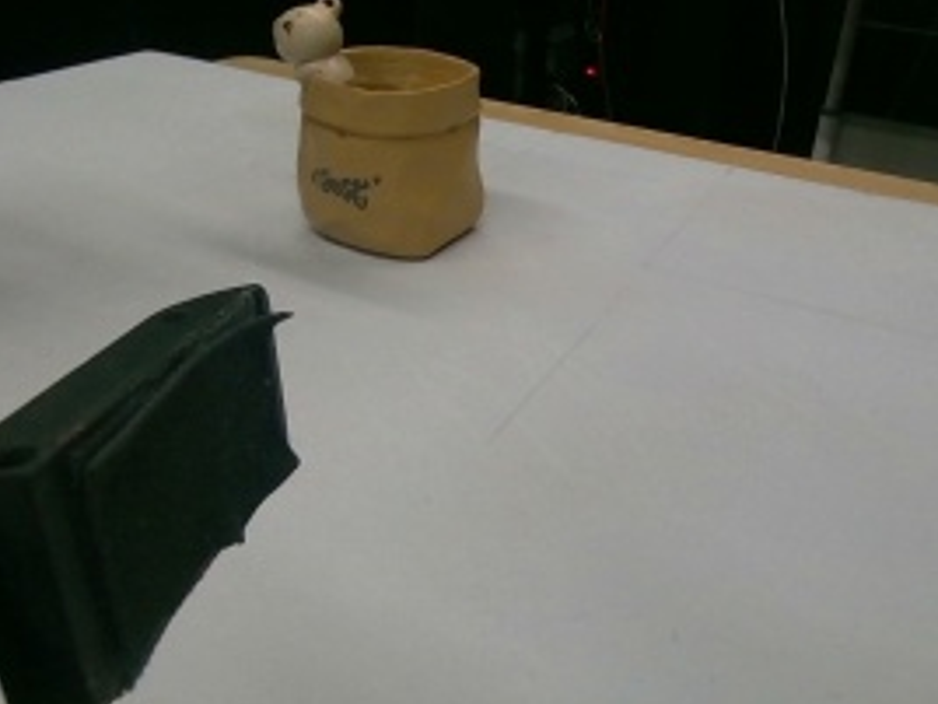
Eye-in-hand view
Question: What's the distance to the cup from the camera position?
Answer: 31 cm or so.

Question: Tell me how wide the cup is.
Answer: 8 cm wide.

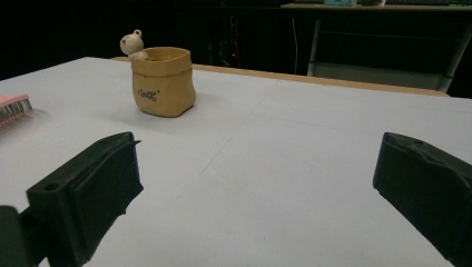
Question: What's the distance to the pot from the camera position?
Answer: 30 cm or so.

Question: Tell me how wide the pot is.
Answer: 8 cm wide.

